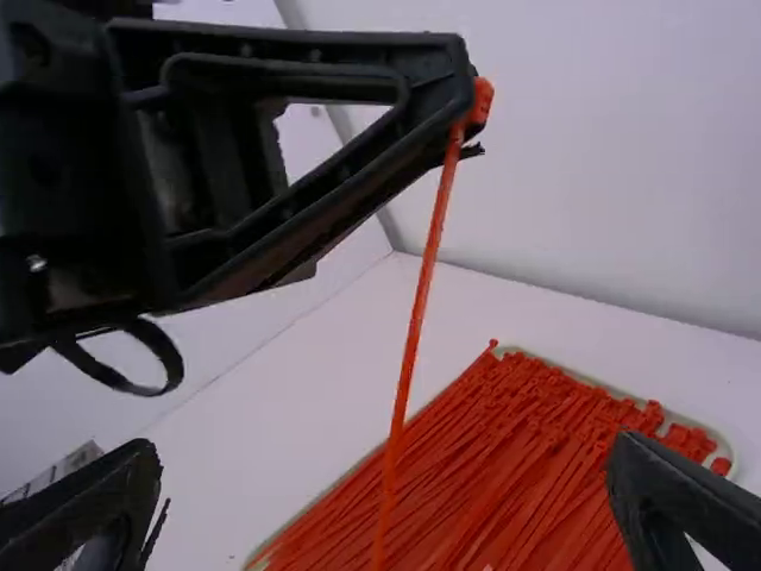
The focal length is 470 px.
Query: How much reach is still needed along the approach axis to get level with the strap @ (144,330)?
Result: Around 1.4 inches to go.
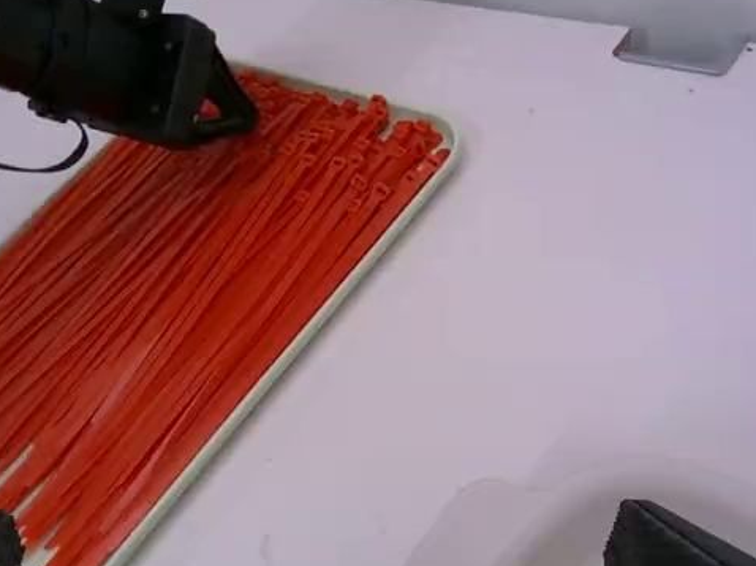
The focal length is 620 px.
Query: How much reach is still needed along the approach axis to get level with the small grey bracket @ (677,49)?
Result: Around 13.1 inches to go.
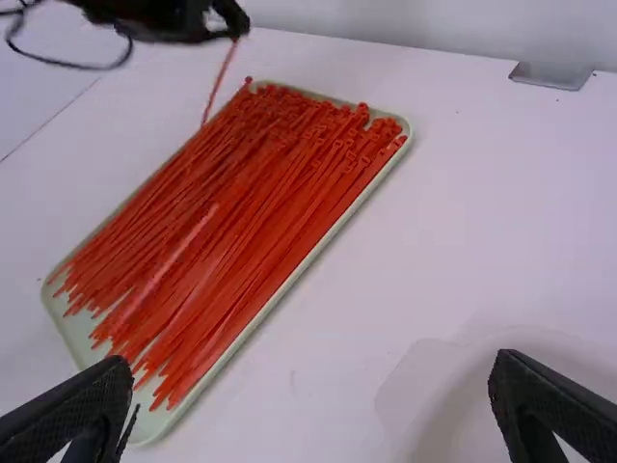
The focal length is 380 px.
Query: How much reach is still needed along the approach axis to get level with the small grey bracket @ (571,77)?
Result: Around 12.4 inches to go.
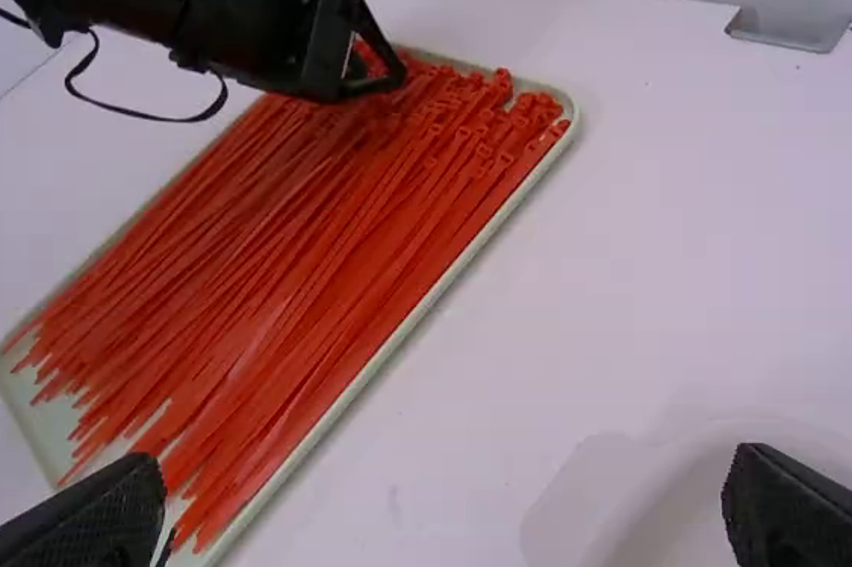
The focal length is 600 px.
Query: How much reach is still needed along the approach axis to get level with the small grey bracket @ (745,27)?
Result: Around 13.5 inches to go.
